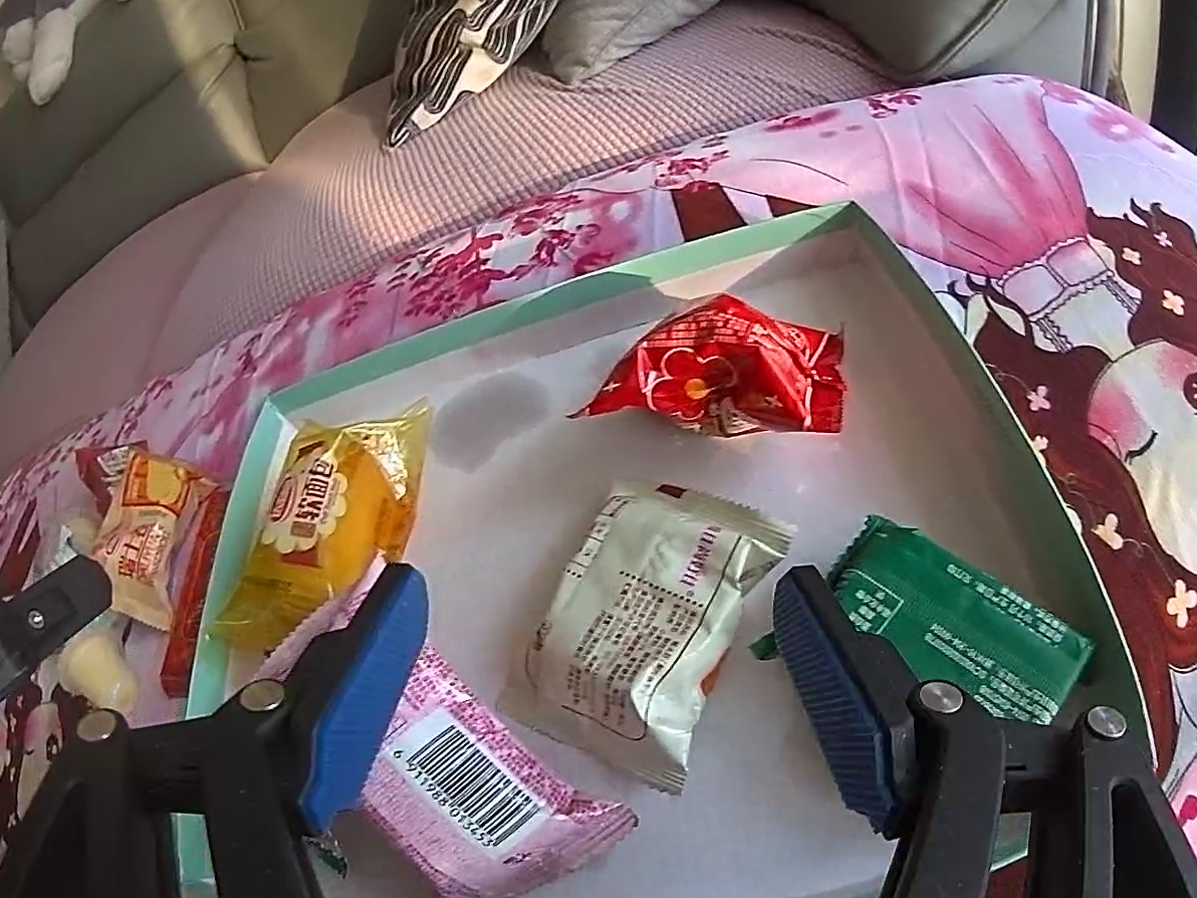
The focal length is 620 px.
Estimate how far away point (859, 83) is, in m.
0.37
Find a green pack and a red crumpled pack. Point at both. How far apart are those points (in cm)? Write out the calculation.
Green pack: at (960, 603), depth ~ 12.7 cm
Red crumpled pack: at (719, 367), depth ~ 18.3 cm
Gap across the image ~ 7.9 cm
Depth gap = 18.3 - 12.7 = 5.6 cm
Total distance = sqrt(gap across the image**2 + depth gap**2) = sqrt(7.9**2 + 5.6**2) = 9.7 cm
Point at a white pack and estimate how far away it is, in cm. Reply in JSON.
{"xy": [648, 624], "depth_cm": 16.0}
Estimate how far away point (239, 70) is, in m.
0.80
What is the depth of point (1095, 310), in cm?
18.4
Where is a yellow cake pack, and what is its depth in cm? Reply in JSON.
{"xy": [326, 514], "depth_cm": 18.9}
